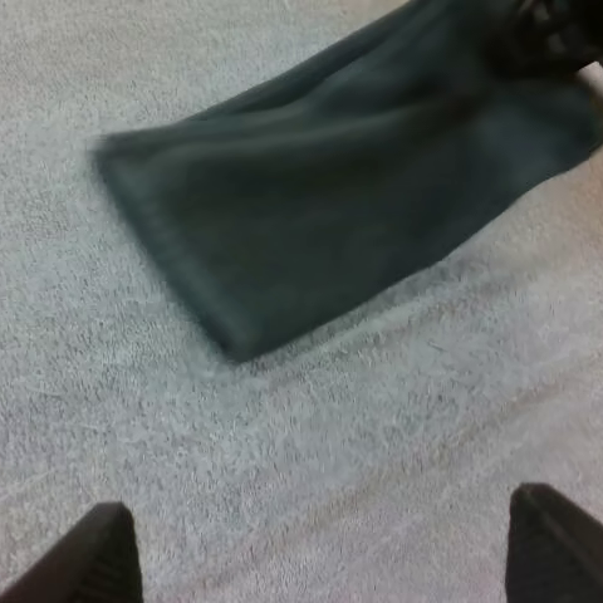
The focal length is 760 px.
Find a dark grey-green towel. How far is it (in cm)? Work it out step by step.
Location: (294, 200)
Opposite edges: (310, 59), (418, 270)
Span in the image = sqrt((418 - 310)^2 + (270 - 59)^2) = 237 px
Actual span ≈ 13.7 cm
Depth = focal length * actual span / span in the image = 760 * 13.7 / 237 = 43.9 cm
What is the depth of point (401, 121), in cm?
44.3
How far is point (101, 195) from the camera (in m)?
0.36
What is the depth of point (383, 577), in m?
0.35
